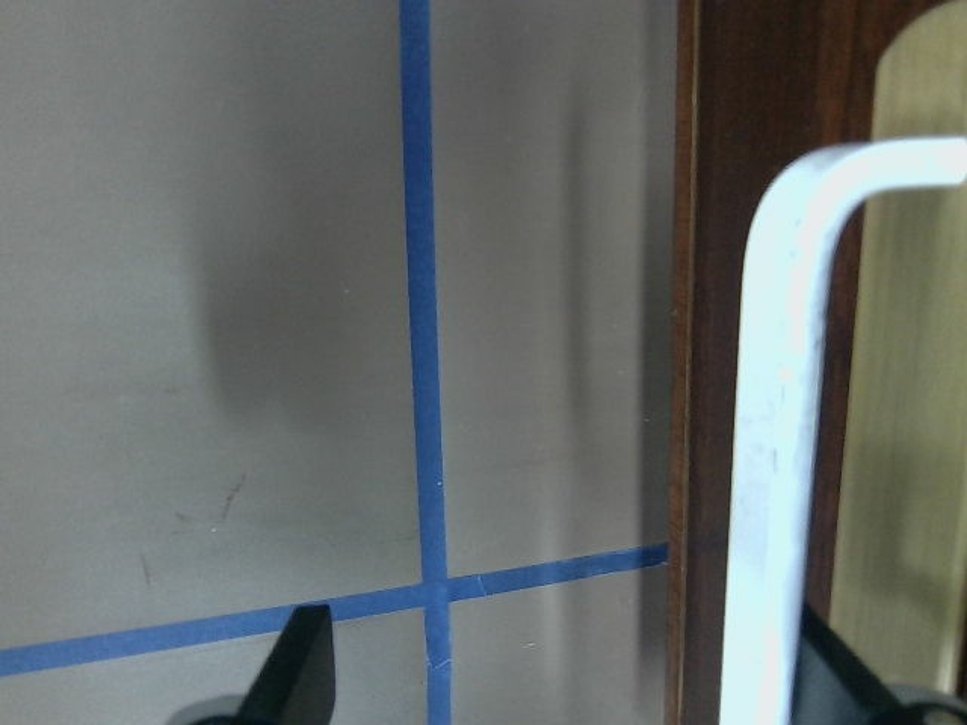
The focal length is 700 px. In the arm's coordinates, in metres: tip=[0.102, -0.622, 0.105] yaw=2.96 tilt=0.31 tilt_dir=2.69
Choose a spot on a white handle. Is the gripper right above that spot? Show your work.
White handle: pixel (771, 455)
Going straight down, the gripper lands at: (434, 464)
Error right in the picture ≈ 0.032 m
Error up in the picture ≈ 0.046 m
Picture right, in the arm's axes = (cos(yaw), sin(yaw)) = (cos(2.96), sin(2.96)) = (-0.984, 0.181)
Picture up, in the arm's axes = (-sin(yaw), cos(yaw)) = (-0.181, -0.984)
Move = error right × picture right + error up × picture up = 0.032 × (-0.984, 0.181) + 0.046 × (-0.181, -0.984) = (-0.040, -0.039) m
Target = tip + move = (0.102, -0.622) + (-0.040, -0.039) = (0.062, -0.661) m
Length of the move = √((-0.040)² + (-0.039)²) = 0.056 m
Lined up (within 0.02 m)? 0.056 ≥ 0.02, so no
